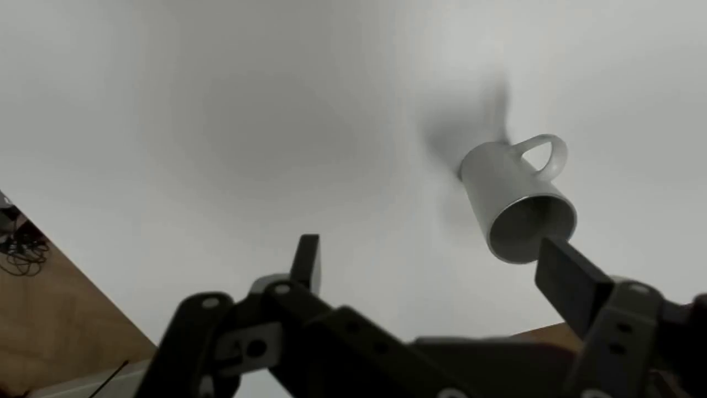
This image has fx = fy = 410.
(1) Need depth of the mug at 494,177 from the camera.
Solution: 397 millimeters
(2) Which is further off, the spot at pixel 575,242 or the spot at pixel 15,93?
Solution: the spot at pixel 575,242
(3) Tell me the distance from the viewpoint to the spot at pixel 254,330.
Solution: 112 millimeters
(4) What depth would a depth sensor at the camera report for the spot at pixel 529,217?
Solution: 426 millimeters
(5) How far does the camera sit from the spot at pixel 398,225?
Solution: 535 millimeters
(6) In this image, is the spot at pixel 445,265 over 400 millimeters away from the camera? Return a boolean.
Solution: true
